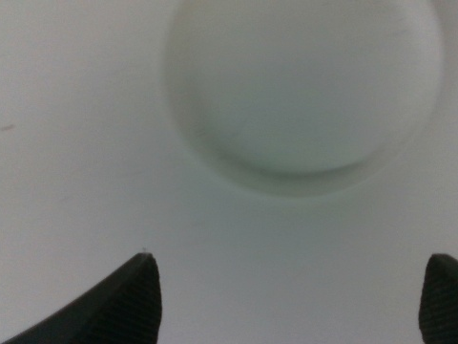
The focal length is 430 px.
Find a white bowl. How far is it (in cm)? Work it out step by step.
Pixel: (302, 91)
Edge pixels: (168, 98), (436, 98)
Size in the image = 436 - 168 = 268 px
Actual size ≈ 18.2 cm
Depth = focal length * actual size / size in the image = 430 * 18.2 / 268 = 29.2 cm
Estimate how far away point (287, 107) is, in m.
0.29
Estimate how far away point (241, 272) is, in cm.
28.4
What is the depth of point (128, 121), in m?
0.30
